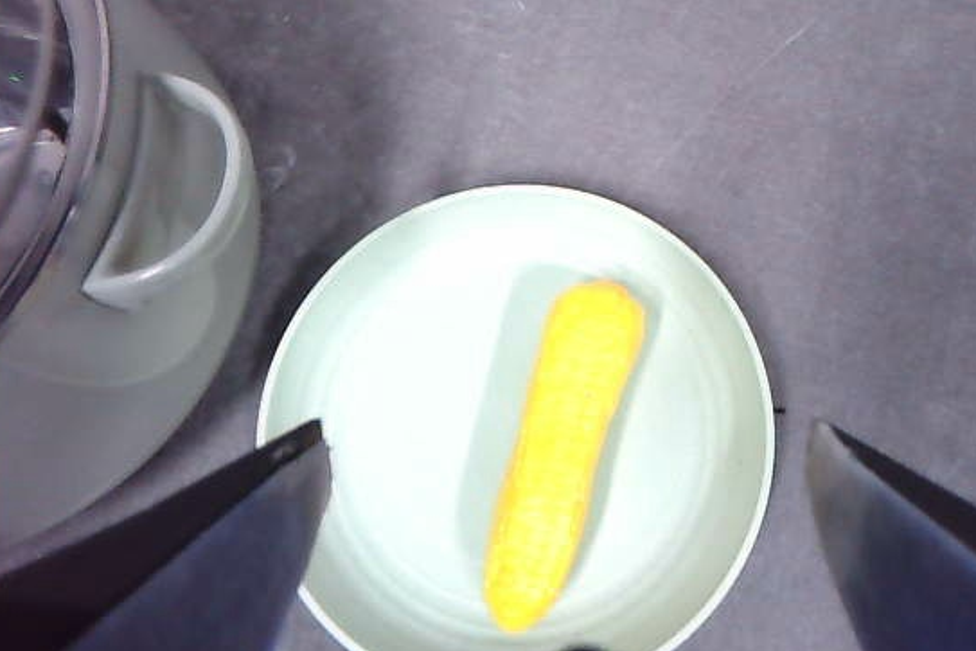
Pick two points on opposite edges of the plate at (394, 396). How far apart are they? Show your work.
True size ≈ 18.5 cm
Edges: (455, 195), (576, 643)
Size in the image = √((576 - 455)² + (643 - 195)²) = 464 px
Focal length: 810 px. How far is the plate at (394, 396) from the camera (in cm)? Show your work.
Depth = focal length × true size / size in the image = 810 × 18.5 / 464 = 32.3 cm
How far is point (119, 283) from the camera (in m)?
0.23
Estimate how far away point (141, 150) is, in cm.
24.7
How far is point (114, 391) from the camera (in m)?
0.27
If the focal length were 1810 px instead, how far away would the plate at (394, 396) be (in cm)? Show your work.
Depth = focal length × true size / size in the image = 1810 × 18.5 / 464 = 72.2 cm
